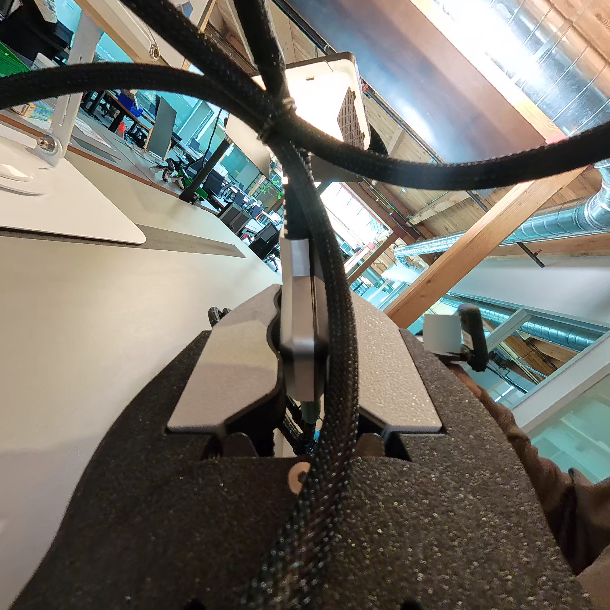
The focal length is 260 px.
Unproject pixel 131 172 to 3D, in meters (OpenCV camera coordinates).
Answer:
(-1.220, -0.934, 1.798)

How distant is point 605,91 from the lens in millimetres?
1205

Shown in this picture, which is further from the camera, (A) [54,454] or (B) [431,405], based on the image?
(A) [54,454]

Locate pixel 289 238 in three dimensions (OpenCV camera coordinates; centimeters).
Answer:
(-0.5, -2.3, 9.0)

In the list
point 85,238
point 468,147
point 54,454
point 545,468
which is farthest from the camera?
point 468,147

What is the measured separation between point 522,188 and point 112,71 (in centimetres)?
230.9

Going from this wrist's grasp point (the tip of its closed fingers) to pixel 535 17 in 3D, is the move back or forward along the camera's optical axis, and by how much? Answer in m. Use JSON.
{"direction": "forward", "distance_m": 1.051}

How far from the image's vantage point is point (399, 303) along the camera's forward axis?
185.3 cm

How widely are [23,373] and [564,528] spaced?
62.7 cm

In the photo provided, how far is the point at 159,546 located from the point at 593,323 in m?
3.14

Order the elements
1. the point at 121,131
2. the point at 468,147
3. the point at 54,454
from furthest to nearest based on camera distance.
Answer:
the point at 121,131, the point at 468,147, the point at 54,454

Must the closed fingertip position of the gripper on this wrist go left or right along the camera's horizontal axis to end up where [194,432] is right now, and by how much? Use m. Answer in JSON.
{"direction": "left", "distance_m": 0.026}

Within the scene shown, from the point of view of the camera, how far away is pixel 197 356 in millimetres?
83

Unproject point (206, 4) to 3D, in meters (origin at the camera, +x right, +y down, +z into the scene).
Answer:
(-0.112, -0.343, 0.292)

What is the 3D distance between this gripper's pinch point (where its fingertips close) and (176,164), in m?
5.51

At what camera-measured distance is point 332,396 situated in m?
0.06

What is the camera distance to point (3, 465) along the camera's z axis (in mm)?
93

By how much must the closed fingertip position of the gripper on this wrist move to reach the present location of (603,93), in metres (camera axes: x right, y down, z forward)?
(1.412, -0.988, 1.065)

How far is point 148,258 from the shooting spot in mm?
281

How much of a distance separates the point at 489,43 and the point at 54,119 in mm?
1984

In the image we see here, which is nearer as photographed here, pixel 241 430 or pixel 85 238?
pixel 241 430

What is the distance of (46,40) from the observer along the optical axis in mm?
2492

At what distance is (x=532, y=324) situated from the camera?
3.16 m

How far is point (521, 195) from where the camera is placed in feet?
5.45

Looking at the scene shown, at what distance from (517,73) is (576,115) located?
0.37 m

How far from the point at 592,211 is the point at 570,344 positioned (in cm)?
187.7

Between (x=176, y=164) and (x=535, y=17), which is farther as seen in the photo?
(x=176, y=164)
